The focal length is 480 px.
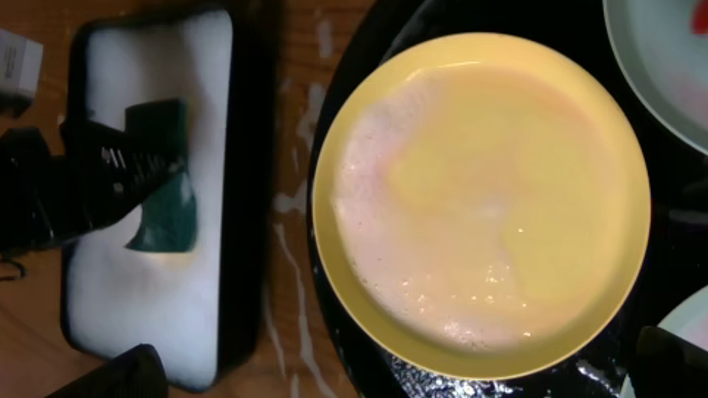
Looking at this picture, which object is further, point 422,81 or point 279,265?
point 279,265

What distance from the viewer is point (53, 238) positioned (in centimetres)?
27.6

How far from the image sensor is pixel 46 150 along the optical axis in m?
0.279

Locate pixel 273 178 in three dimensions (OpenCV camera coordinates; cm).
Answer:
(-5.7, -1.5, 34.8)

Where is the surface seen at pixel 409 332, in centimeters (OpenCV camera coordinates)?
(3.3, 7.9, 28.0)

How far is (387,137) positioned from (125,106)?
0.776 feet

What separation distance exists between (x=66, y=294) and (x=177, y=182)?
160 mm

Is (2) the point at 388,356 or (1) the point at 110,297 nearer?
(2) the point at 388,356

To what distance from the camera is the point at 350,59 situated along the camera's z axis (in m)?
0.297

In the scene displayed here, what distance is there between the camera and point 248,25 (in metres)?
0.324

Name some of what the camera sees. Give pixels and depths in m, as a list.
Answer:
- white rectangular foam-filled tray [177,337]: 0.352 m
- yellow plate [485,204]: 0.261 m

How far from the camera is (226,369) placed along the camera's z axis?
328 mm

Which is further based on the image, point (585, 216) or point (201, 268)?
point (201, 268)

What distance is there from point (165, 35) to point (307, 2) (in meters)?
0.118

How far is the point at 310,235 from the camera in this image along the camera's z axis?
0.305 meters

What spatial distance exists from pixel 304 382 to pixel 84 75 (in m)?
0.309

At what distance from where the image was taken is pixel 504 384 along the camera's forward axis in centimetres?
25.5

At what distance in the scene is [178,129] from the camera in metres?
0.355
